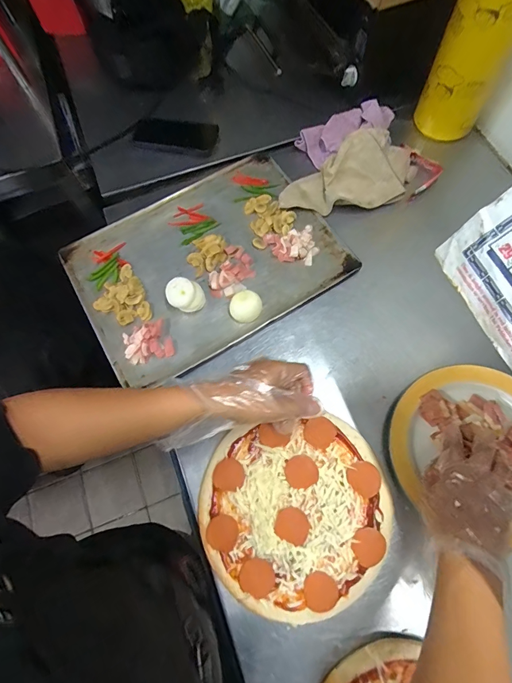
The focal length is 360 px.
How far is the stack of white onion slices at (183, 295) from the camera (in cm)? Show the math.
Endpoints: (165, 295), (205, 295)
Actual size ≈ 6.7 cm
Size in pixels = 205 - 165 = 40 px
Distance = focal length * actual size / size in pixels = 360 * 6.7 / 40 = 60.3 cm
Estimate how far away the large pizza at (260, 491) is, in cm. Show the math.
Endpoints: (302, 422), (302, 625)
Actual size ≈ 27.9 cm
Size in pixels = 625 - 422 = 203 px
Distance = focal length * actual size / size in pixels = 360 * 27.9 / 203 = 49.5 cm
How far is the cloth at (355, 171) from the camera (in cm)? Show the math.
Endpoints: (290, 208), (386, 129)
Actual size ≈ 23.4 cm
Size in pixels = sqrt((386 - 290)^2 + (208 - 129)^2) = 124 px
Distance = focal length * actual size / size in pixels = 360 * 23.4 / 124 = 67.9 cm
